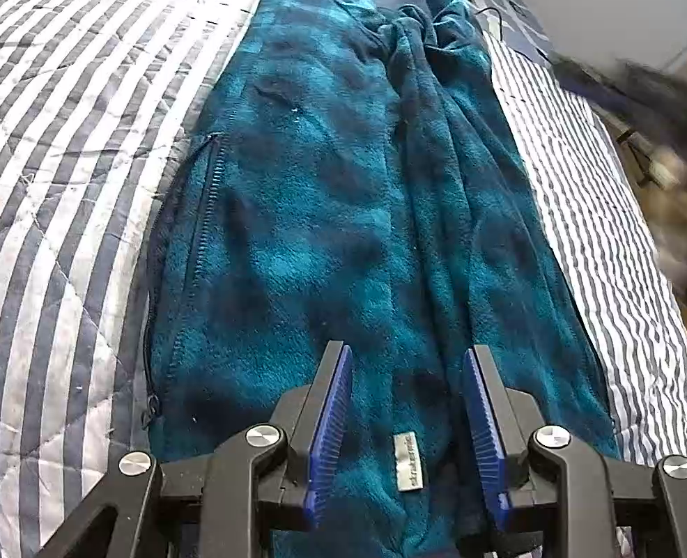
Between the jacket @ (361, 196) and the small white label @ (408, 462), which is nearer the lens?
small white label

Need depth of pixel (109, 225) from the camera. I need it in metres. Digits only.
0.200

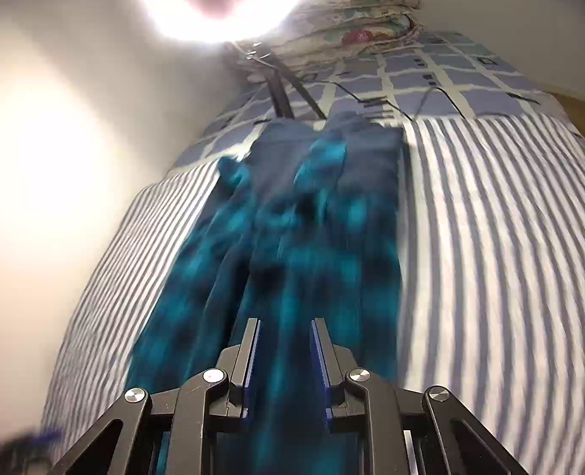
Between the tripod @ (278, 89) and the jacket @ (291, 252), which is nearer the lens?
jacket

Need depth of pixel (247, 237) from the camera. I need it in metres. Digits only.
0.268

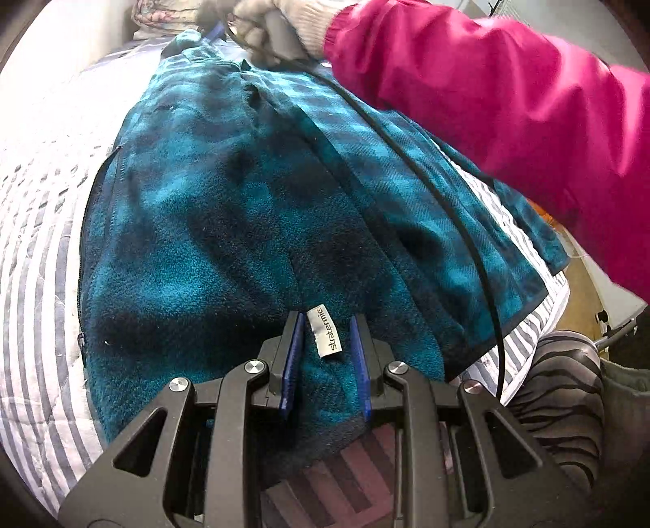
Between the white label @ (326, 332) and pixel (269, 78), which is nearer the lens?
white label @ (326, 332)

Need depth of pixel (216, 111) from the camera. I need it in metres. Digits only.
0.166

